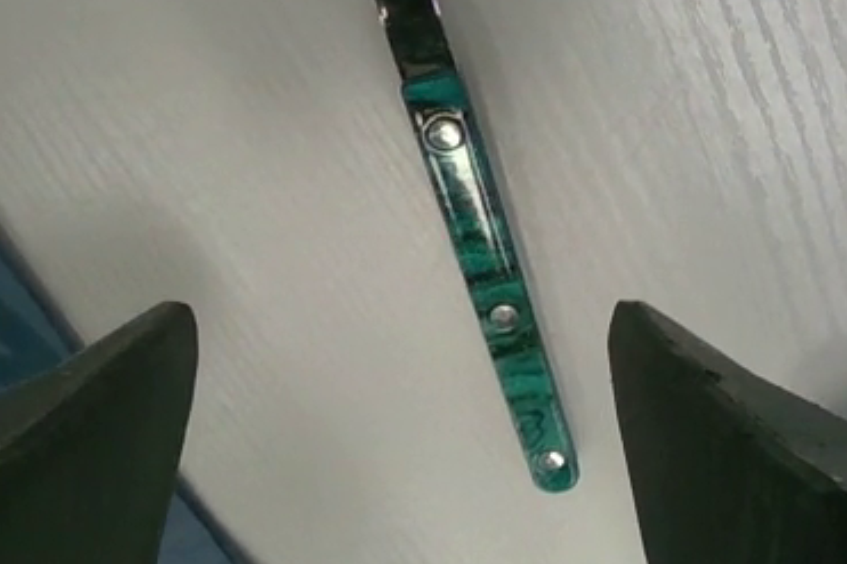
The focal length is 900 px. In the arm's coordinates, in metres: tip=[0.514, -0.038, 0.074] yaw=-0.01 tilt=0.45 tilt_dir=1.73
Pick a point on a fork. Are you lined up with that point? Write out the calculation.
Fork: at (446, 160)
Where the gripper would land: (421, 190)
Gap right in the picture ≈ 0.006 m
Gap up in the picture ≈ 0.010 m
Picture right, in the arm's axes = (cos(yaw), sin(yaw)) = (cos(-0.01), sin(-0.01)) = (1.000, -0.010)
Picture up, in the arm's axes = (-sin(yaw), cos(yaw)) = (0.010, 1.000)
Move = gap right × picture right + gap up × picture up = 0.006 × (1.000, -0.010) + 0.010 × (0.010, 1.000) = (0.006, 0.010) m
New position = tip + move = (0.514, -0.038) + (0.006, 0.010) = (0.520, -0.028) m
Distance to move = √(0.006² + 0.010²) = 0.012 m
Lined up (within 0.02 m)? 0.012 < 0.02, so yes
